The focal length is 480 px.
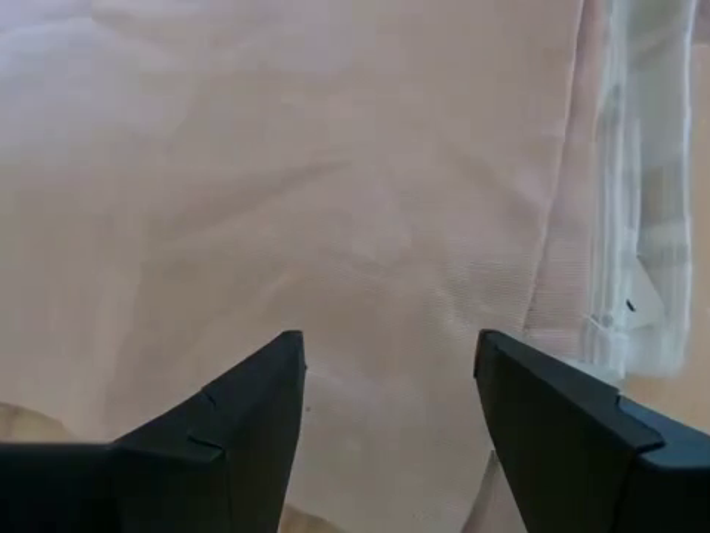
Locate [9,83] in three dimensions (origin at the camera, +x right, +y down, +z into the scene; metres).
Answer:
(-0.145, -0.077, 0.193)

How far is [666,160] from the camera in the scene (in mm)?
166

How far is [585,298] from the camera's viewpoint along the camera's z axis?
151mm

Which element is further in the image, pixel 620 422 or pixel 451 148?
pixel 451 148

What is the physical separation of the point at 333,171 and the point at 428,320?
0.205 feet

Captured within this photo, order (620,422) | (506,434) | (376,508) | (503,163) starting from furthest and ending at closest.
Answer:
1. (503,163)
2. (376,508)
3. (506,434)
4. (620,422)

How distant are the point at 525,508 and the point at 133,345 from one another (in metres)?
0.13

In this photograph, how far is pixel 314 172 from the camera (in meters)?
0.17

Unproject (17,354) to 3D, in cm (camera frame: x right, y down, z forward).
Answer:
(-11.6, 3.0, 15.8)

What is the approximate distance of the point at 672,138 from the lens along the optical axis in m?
0.17

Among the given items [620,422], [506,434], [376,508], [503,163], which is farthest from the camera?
[503,163]

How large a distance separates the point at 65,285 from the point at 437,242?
0.429 feet

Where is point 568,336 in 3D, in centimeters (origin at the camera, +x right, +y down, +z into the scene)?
(6.5, 2.1, 14.8)

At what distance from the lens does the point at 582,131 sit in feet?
0.56

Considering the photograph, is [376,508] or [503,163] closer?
[376,508]

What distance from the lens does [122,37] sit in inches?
7.70

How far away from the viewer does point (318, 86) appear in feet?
0.60

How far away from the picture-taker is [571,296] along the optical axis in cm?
15.2

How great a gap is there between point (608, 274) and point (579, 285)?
0.42 inches

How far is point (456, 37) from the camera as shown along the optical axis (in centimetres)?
18.5

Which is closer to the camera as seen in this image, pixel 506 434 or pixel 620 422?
pixel 620 422

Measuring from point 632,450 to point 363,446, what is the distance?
0.10 meters

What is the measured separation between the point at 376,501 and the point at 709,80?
0.18m
